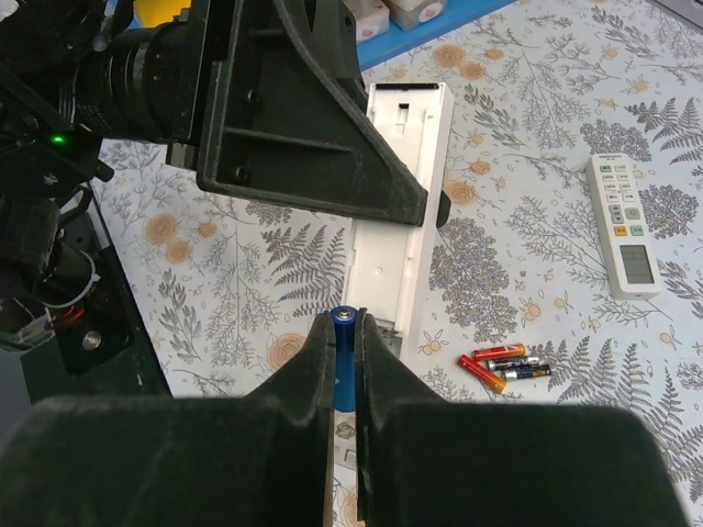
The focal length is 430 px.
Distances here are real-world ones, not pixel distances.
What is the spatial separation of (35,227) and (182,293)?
139 mm

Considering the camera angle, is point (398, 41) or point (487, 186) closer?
point (487, 186)

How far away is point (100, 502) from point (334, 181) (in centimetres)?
13.9

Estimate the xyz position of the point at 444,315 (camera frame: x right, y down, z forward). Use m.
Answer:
(0.085, 0.044, 0.399)

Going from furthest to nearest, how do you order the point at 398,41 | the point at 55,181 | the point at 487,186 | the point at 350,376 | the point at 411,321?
the point at 398,41
the point at 487,186
the point at 55,181
the point at 411,321
the point at 350,376

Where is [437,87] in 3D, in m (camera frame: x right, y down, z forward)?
(0.030, -0.064, 0.152)

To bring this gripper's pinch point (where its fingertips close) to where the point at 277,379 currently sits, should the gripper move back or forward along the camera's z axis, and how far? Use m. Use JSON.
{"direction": "back", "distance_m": 0.060}

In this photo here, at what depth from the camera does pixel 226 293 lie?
0.438 metres

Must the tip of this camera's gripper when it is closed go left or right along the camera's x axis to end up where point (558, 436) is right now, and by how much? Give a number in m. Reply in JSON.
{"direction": "right", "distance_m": 0.017}

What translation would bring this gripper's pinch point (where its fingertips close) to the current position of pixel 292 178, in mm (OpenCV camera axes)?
(-21, -54, 16)

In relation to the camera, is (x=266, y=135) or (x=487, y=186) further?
(x=487, y=186)

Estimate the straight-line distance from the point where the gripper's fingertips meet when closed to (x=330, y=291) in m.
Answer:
0.275

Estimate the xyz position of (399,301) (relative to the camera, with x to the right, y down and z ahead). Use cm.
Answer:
(1.7, 1.2, 15.8)

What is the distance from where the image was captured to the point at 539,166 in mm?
451

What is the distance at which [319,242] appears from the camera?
17.65 inches

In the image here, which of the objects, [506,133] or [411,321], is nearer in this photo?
[411,321]

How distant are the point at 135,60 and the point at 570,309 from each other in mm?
375

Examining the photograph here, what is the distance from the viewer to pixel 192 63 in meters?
0.166

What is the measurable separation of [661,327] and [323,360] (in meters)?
0.385

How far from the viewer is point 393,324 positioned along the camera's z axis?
6.28 inches

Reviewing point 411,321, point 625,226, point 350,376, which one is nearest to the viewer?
point 350,376

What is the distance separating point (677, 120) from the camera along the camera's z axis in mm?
453

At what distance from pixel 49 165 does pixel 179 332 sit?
230 millimetres

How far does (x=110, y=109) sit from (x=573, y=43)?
53.1 centimetres

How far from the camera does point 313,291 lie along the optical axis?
1.398 ft

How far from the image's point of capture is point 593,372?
361 mm

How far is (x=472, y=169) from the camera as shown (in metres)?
0.460
